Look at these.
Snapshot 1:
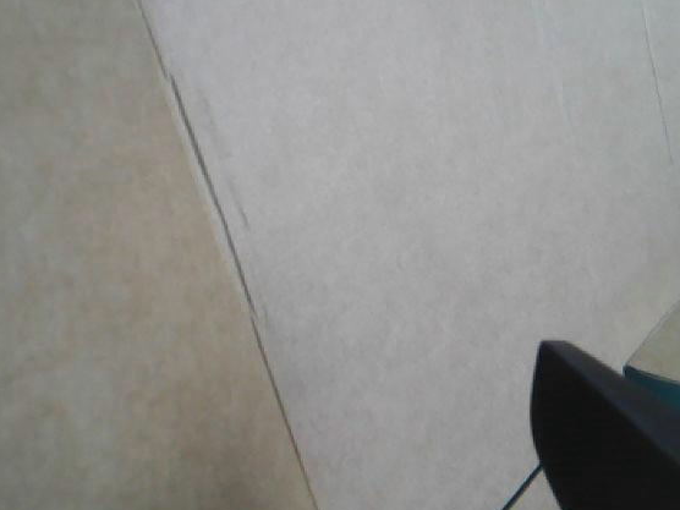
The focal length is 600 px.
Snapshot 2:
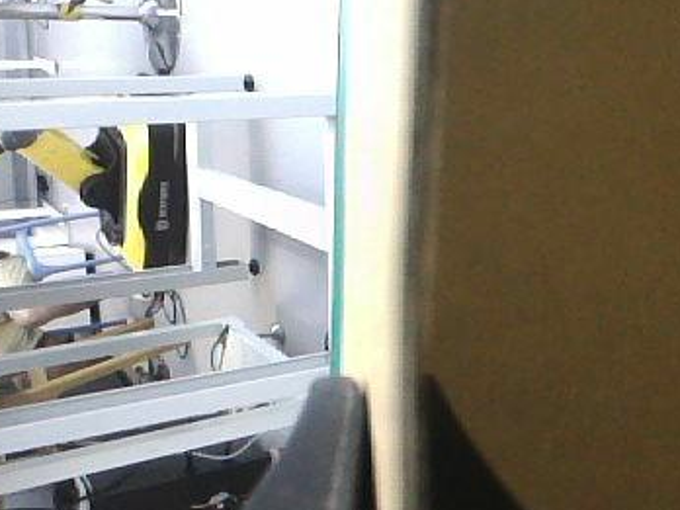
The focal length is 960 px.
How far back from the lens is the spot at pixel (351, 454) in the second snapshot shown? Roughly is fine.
0.10 m.
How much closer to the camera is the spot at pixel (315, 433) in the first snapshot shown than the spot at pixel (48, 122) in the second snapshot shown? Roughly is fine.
1.16 m.
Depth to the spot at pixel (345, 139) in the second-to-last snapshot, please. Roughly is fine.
0.19 m.
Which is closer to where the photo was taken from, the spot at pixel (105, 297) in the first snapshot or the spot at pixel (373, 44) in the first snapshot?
The spot at pixel (105, 297) in the first snapshot.
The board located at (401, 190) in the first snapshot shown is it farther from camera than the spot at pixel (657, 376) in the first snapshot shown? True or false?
False.
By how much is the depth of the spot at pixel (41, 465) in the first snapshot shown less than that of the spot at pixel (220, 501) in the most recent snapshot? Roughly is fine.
2.29 m.
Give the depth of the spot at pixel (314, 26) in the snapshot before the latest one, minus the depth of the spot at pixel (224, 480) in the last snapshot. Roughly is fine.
-2.20 m.
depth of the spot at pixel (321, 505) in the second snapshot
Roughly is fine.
0.09 m.
